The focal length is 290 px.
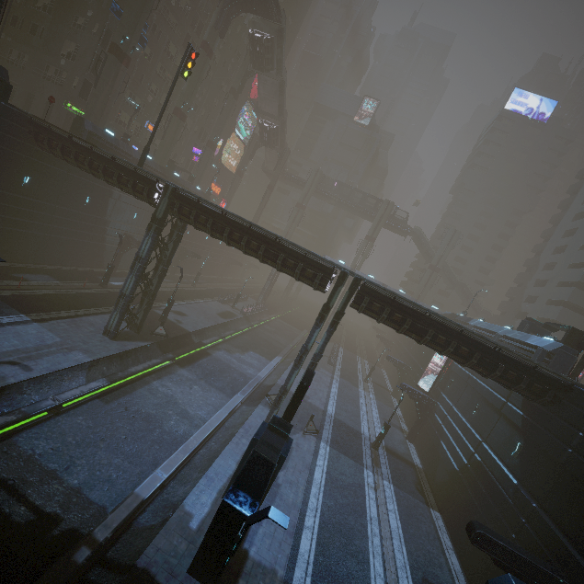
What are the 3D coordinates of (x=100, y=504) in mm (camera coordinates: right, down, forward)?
(-7819, 8690, 12003)

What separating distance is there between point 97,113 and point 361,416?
41.3 m

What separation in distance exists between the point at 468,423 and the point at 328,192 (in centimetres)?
5294

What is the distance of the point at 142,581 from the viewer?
941cm

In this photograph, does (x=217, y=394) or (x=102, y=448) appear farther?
(x=217, y=394)

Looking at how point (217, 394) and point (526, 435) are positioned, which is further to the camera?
point (217, 394)

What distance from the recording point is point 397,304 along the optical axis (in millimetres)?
16898

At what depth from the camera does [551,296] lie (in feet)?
144

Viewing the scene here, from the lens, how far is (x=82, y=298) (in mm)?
25535

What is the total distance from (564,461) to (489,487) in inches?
198

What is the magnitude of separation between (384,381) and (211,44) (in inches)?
2153

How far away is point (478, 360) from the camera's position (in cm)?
1634

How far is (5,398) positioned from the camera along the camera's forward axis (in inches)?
544

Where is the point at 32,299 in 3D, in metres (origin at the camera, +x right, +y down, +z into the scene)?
(-19.19, 0.55, 21.75)

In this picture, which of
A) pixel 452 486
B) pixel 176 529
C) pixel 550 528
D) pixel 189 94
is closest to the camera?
pixel 176 529

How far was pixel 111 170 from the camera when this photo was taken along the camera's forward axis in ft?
68.2

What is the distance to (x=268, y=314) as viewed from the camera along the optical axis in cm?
5649

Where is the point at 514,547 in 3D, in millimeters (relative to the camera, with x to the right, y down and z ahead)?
(8940, 10273, 11813)

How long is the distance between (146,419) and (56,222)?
21.7 metres

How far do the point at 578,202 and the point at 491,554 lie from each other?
6053cm

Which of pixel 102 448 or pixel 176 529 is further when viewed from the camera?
pixel 102 448

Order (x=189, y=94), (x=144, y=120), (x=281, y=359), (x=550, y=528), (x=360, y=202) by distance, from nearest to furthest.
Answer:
(x=550, y=528)
(x=281, y=359)
(x=189, y=94)
(x=144, y=120)
(x=360, y=202)

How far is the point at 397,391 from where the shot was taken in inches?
1618
